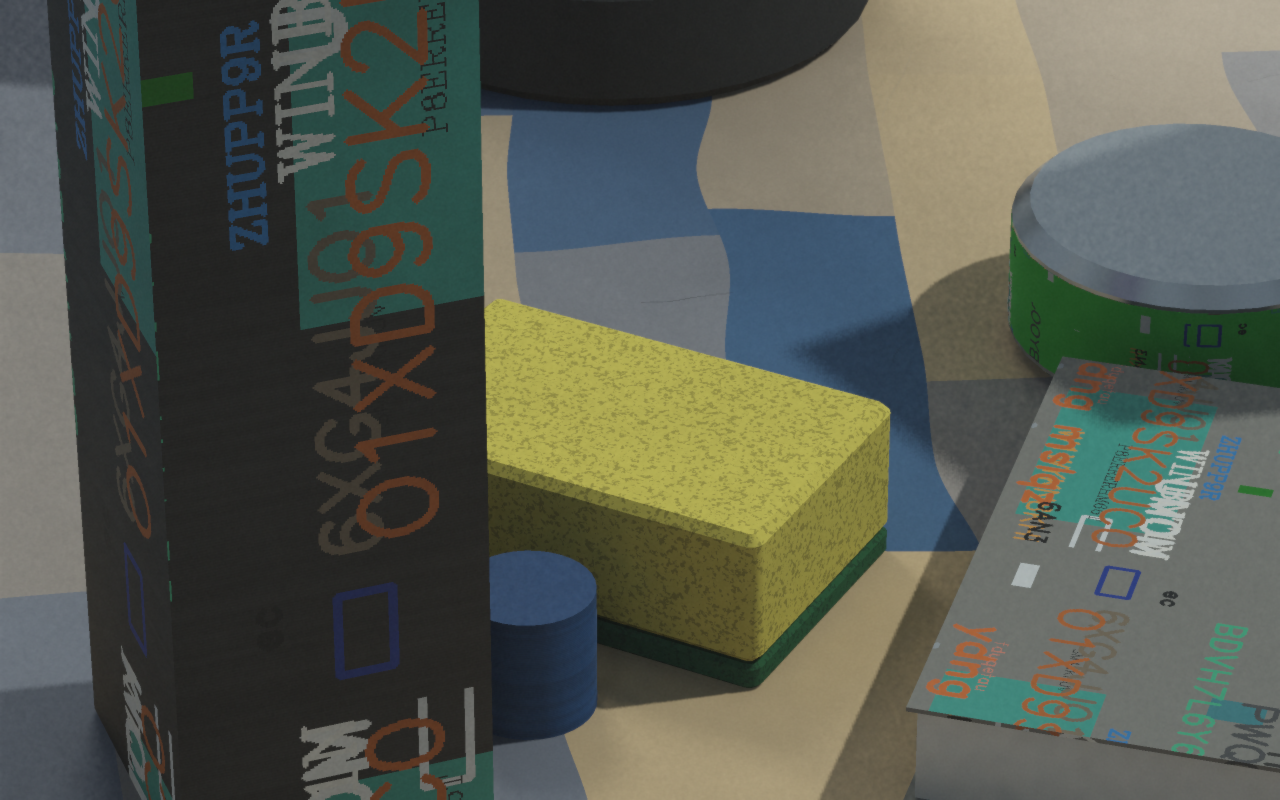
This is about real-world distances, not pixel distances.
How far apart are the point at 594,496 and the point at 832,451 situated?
0.171ft

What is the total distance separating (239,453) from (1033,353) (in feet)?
0.879

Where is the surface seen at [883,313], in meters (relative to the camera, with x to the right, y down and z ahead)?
(0.057, -0.020, 1.191)

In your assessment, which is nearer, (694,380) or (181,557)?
(181,557)

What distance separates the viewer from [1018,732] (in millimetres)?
1007

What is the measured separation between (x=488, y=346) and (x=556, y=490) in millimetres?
58

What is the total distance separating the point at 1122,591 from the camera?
41.18 inches

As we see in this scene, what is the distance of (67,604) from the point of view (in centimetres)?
108.5

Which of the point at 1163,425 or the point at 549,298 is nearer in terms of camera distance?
the point at 1163,425

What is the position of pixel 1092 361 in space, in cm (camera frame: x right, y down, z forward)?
(10.0, -0.8, 112.6)

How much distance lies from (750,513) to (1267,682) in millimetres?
111

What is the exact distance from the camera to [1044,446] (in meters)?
1.095

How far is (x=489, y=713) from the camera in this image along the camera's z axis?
100.3 centimetres

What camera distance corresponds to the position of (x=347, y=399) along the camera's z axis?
3.133ft

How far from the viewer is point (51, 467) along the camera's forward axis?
1133 millimetres

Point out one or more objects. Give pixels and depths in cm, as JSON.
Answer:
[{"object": "sponge", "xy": [681, 487], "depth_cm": 105.5}]

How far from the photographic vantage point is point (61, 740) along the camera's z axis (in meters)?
1.041

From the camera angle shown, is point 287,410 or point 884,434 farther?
point 884,434
